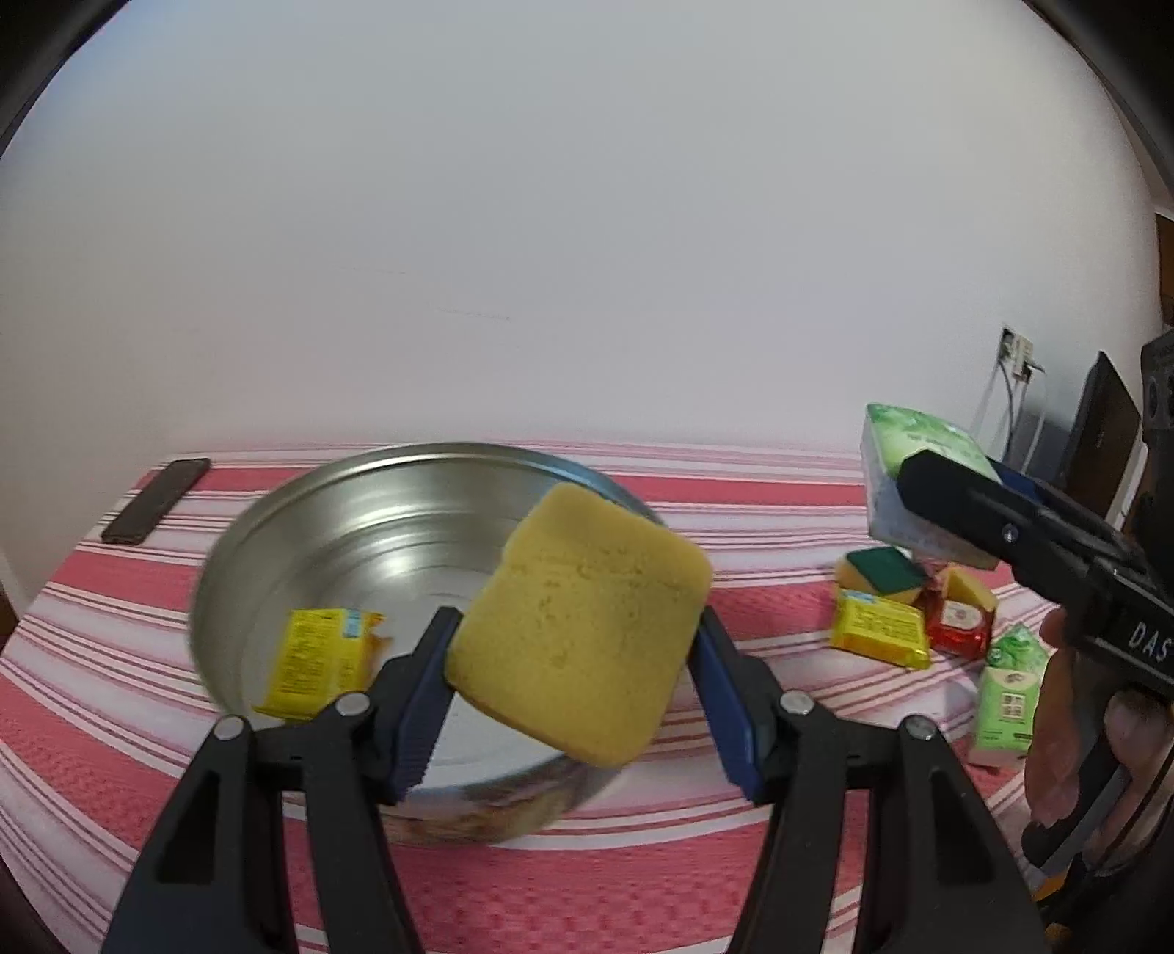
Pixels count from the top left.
Left/right direction to push the yellow pack at column 874, row 627 to the yellow sponge at column 572, row 647: left.
Judged by distance to the camera, the yellow sponge at column 572, row 647 versus the yellow pack at column 874, row 627 is closer.
